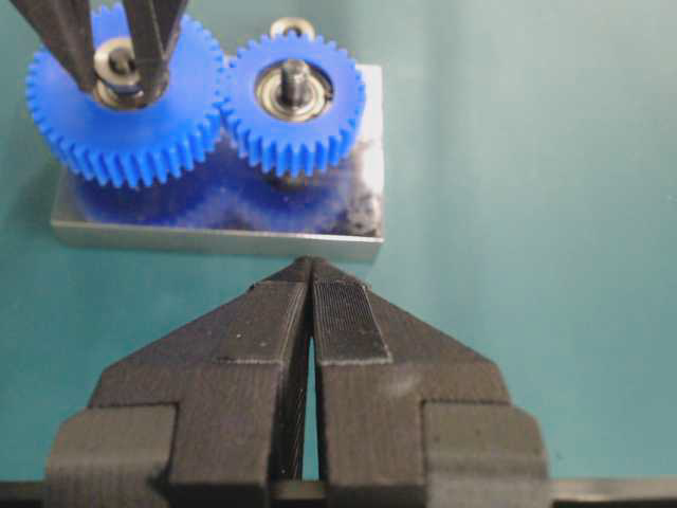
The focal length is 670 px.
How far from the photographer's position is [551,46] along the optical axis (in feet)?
1.231

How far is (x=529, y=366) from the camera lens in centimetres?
29.9

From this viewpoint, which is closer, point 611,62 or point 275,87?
point 275,87

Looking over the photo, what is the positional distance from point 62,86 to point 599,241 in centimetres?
25.2

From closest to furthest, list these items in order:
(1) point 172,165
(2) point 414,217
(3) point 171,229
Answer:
(1) point 172,165 → (3) point 171,229 → (2) point 414,217

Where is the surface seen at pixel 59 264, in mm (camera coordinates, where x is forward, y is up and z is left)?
(305, -6, 121)

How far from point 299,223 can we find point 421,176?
0.074 metres

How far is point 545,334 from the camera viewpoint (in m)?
0.305

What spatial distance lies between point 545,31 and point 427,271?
0.167 meters

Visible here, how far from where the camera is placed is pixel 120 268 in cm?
30.6

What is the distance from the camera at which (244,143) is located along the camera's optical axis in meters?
0.270

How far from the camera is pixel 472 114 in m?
0.352

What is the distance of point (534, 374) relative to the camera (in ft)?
0.976

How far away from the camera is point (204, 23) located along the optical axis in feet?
1.200

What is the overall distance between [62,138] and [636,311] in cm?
26.2

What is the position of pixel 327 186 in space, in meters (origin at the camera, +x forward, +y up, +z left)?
(0.308, 0.029, -0.001)

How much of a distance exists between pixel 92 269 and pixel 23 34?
14.4 centimetres

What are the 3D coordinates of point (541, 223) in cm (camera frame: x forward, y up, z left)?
(32.8, 1.3, -10.5)

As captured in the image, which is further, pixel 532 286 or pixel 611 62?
pixel 611 62

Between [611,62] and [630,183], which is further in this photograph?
[611,62]

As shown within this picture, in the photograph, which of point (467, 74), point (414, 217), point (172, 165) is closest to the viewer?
point (172, 165)

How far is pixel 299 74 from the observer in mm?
262

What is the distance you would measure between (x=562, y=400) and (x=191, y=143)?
19.2cm
